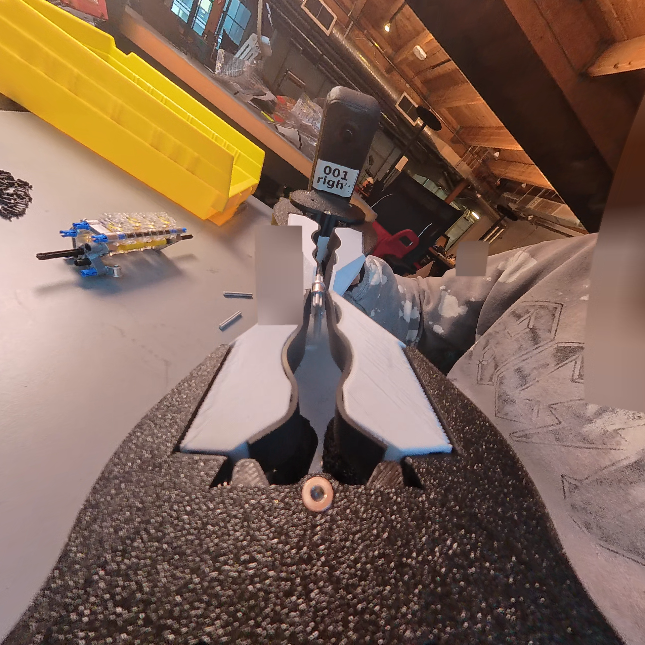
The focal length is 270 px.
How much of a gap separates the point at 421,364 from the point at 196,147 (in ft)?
1.274

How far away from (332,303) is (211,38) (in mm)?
4495

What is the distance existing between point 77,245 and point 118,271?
35 mm

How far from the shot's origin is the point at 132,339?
7.79 inches

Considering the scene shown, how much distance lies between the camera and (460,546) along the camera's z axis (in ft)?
0.149

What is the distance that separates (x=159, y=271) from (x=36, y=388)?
0.150 meters

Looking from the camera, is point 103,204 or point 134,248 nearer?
point 134,248

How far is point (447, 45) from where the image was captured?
10.149ft

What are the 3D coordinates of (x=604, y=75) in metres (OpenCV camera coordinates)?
(3.150, -2.759, 3.022)

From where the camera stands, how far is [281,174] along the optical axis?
25.45 inches

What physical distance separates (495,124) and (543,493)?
6.575m

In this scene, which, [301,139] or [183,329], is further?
[301,139]

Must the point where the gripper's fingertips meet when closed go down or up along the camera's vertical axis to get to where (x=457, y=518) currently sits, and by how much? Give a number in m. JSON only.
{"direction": "down", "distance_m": 0.050}

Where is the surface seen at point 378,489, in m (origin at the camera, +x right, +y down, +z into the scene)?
(0.011, 0.033, 0.053)

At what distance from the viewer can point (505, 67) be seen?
308.9cm

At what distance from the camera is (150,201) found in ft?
1.147

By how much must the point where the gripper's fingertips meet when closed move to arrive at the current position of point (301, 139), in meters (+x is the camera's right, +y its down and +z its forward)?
(-0.052, -0.429, 0.502)

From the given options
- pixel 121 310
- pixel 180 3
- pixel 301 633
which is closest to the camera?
pixel 301 633

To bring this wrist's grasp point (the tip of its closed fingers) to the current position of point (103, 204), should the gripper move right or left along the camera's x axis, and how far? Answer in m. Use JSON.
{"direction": "left", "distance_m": 0.233}

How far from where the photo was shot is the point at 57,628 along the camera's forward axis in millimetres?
39

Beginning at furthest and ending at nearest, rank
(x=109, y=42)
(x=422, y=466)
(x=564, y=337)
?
1. (x=109, y=42)
2. (x=564, y=337)
3. (x=422, y=466)

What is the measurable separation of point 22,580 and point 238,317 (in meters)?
0.214

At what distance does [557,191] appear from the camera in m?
4.023

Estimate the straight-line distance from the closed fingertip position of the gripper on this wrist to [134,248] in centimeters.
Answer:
19.5

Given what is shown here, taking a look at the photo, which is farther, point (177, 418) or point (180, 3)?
point (180, 3)

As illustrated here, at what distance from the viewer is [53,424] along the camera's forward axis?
138 mm

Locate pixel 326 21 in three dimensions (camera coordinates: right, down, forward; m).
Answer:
(0.068, -5.279, 4.749)
